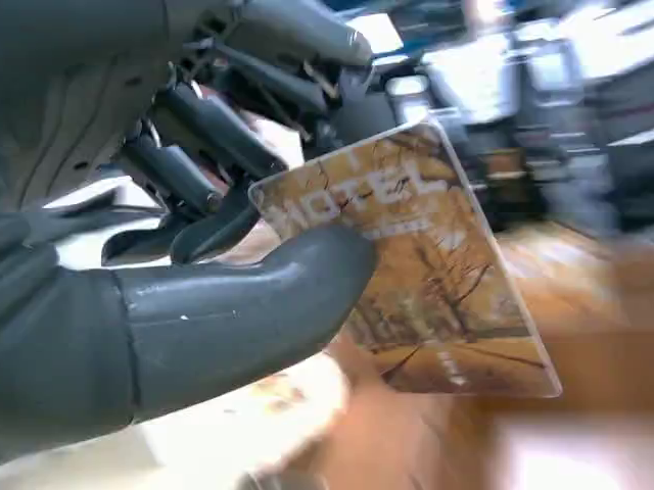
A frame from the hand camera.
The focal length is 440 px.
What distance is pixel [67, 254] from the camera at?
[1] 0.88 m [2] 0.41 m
2

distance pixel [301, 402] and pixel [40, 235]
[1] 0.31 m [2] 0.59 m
1

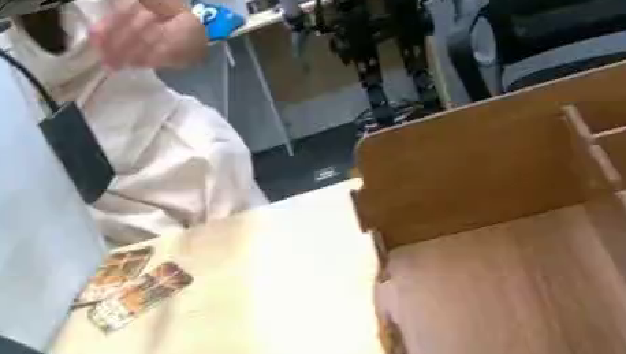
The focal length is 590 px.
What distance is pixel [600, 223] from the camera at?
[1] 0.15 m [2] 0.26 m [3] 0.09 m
2

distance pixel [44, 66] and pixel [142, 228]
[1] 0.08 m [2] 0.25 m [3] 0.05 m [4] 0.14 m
2

